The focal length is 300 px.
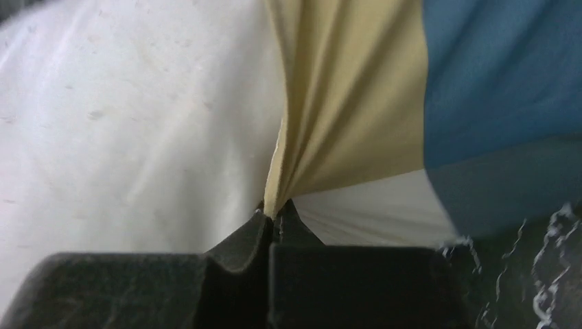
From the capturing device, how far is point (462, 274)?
0.44 m

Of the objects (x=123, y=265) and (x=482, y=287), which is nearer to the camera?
(x=123, y=265)

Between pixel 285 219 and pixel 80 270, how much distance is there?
0.08 m

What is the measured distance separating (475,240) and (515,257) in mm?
50

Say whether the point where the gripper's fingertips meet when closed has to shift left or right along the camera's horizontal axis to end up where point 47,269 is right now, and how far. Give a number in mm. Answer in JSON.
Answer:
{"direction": "left", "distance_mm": 20}

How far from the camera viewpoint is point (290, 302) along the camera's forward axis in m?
0.03

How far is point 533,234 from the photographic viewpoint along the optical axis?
37.5cm

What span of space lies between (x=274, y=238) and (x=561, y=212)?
421 millimetres

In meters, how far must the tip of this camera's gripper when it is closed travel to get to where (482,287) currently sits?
0.42

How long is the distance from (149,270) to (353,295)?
0.073 feet

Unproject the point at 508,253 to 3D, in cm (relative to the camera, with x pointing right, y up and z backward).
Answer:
(29.2, -11.6, -39.6)

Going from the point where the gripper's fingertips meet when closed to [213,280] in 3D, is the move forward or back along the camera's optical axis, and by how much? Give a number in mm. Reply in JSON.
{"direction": "back", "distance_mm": 112}

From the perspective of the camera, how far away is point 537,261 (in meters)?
0.37

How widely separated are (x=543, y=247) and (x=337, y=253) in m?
0.46

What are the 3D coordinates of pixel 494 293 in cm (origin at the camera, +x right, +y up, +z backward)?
(28.1, -17.5, -40.7)

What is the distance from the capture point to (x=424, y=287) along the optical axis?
0.03 meters

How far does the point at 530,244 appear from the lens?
0.38 meters

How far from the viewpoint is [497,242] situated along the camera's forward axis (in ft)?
1.34

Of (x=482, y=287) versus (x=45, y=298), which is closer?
(x=45, y=298)

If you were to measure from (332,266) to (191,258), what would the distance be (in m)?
0.02

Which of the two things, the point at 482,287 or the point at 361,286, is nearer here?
the point at 361,286

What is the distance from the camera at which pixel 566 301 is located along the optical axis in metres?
0.35

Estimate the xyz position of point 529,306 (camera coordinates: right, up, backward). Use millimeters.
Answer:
(305, -178, -377)

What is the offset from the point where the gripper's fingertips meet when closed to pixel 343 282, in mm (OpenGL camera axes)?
(13, 5, 118)

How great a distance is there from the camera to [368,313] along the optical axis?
0.097 ft
